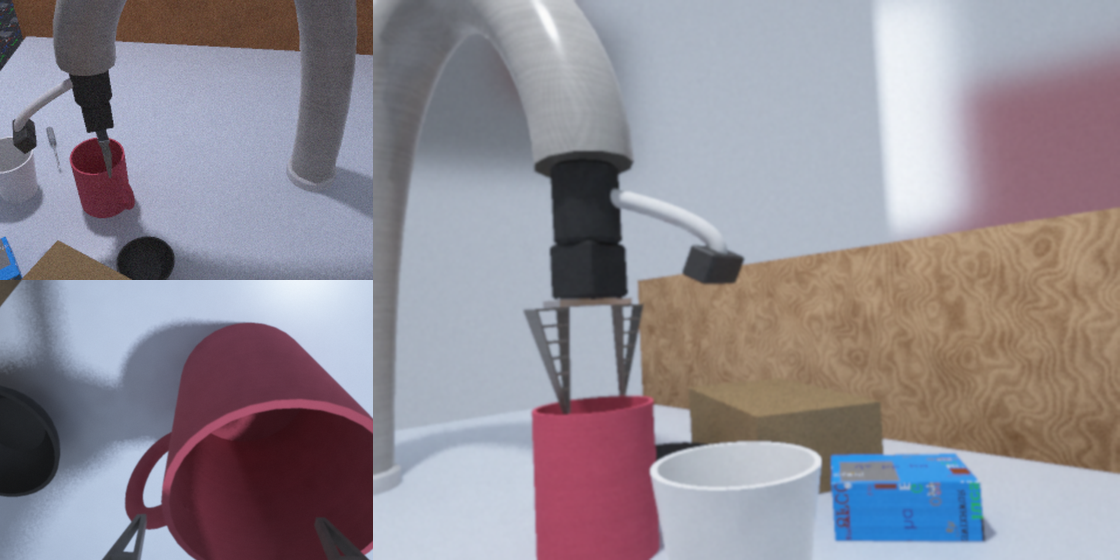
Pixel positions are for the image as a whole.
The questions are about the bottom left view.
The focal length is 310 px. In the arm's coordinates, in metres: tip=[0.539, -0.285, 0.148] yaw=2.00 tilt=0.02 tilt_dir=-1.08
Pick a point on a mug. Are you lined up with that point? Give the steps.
Mug: pixel (268, 461)
Where the gripper would land: (218, 403)
Gap right in the image ≈ 0.032 m
Gap up in the image ≈ -0.028 m
Image right, in the arm's axes = (cos(yaw), sin(yaw)) = (cos(2.00), sin(2.00)) = (-0.416, 0.909)
Image up, in the arm's axes = (-sin(yaw), cos(yaw)) = (-0.909, -0.416)
Move = gap right × image right + gap up × image up = 0.032 × (-0.416, 0.909) + (-0.028) × (-0.909, -0.416) = (0.012, 0.041) m
Goal = tip + move = (0.539, -0.285) + (0.012, 0.041) = (0.551, -0.244) m
Distance to move = √(0.012² + 0.041²) = 0.043 m
Lined up (within 0.02 m)? 0.043 ≥ 0.02, so no
